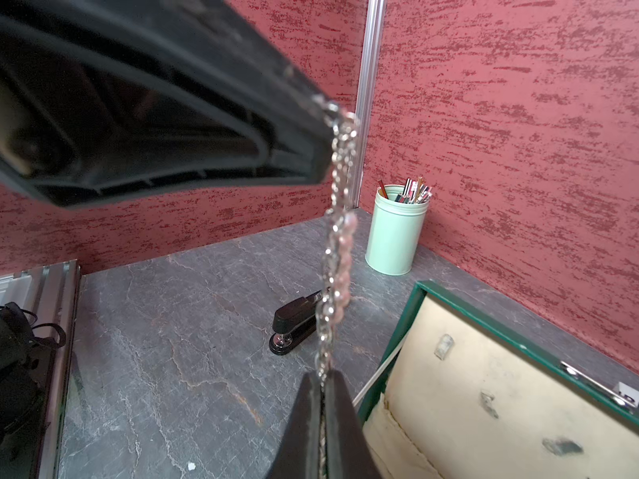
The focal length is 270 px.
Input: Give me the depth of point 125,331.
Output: 41.5 cm
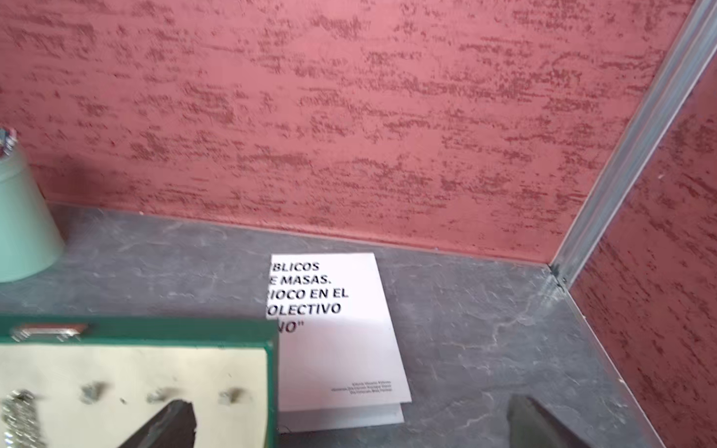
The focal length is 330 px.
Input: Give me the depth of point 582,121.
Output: 51.8 cm
